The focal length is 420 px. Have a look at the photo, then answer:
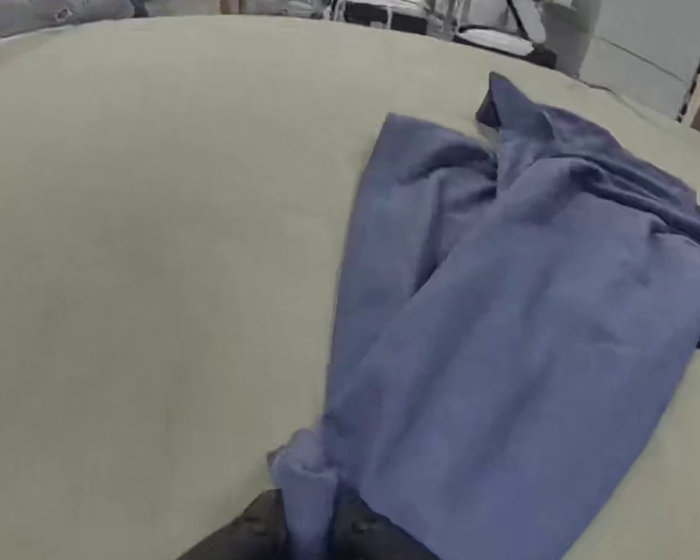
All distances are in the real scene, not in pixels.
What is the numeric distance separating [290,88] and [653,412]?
411 mm

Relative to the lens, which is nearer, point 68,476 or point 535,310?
point 68,476

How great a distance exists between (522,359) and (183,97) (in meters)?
0.37

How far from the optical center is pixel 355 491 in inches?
4.36

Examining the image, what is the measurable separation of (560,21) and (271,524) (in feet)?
12.85

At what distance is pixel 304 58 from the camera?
0.52m

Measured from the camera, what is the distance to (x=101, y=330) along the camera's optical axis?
153mm

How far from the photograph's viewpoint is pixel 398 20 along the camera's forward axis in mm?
3022

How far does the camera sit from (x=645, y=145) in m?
0.57

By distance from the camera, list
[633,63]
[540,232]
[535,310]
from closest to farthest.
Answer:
[535,310], [540,232], [633,63]

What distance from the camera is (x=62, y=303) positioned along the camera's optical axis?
159 mm

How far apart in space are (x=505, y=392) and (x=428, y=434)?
35 millimetres

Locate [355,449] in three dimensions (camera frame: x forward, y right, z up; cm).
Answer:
(12.1, 0.3, -5.1)

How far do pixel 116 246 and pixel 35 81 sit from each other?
1.432ft

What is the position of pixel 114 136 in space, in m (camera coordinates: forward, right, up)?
(0.287, -0.183, 0.119)

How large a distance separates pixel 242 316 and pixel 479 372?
0.10 metres

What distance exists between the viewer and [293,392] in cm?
14.8

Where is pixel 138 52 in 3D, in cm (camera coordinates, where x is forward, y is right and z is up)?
(50.7, -29.7, 34.3)

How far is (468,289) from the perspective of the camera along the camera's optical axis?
176 mm

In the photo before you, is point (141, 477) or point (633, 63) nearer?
point (141, 477)

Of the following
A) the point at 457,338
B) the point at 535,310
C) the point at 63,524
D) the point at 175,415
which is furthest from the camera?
the point at 535,310

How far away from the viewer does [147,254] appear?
0.19 m

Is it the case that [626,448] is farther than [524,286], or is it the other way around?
[524,286]
